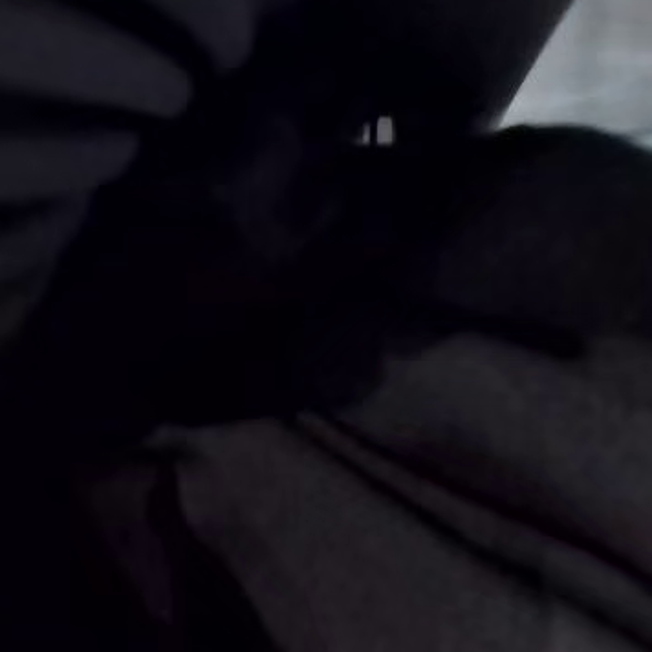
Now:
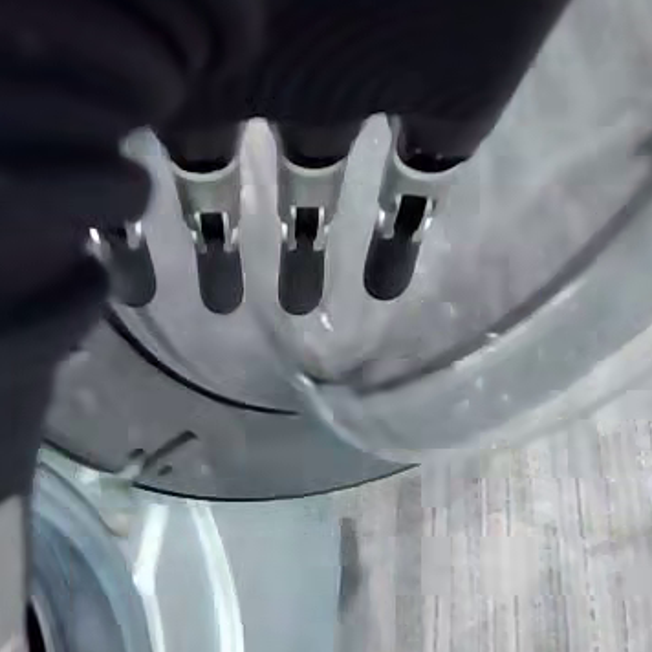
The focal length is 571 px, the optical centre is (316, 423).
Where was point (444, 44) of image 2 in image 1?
on the gripper
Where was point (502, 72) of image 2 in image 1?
on the gripper
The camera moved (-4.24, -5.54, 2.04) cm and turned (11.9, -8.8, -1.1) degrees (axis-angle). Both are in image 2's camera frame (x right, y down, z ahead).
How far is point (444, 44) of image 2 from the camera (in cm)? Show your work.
Same point in image 1: it moves with the camera, so can't triangulate
Depth by eye ~ 5.9 cm
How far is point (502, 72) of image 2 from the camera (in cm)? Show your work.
Same point in image 1: it moves with the camera, so can't triangulate
Depth by eye ~ 5.6 cm
